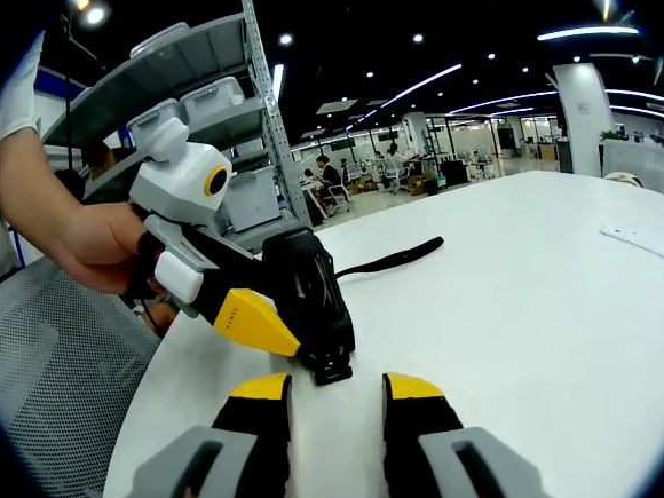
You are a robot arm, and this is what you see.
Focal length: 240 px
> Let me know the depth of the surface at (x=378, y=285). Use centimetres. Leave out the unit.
23.8
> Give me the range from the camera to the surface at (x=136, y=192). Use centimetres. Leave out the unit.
14.1
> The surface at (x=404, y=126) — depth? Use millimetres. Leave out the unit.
5374
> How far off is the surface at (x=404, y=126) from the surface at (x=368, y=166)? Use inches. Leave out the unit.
57.4
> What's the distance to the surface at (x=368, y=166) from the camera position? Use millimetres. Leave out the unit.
5695
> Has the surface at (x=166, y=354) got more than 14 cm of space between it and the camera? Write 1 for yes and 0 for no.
1
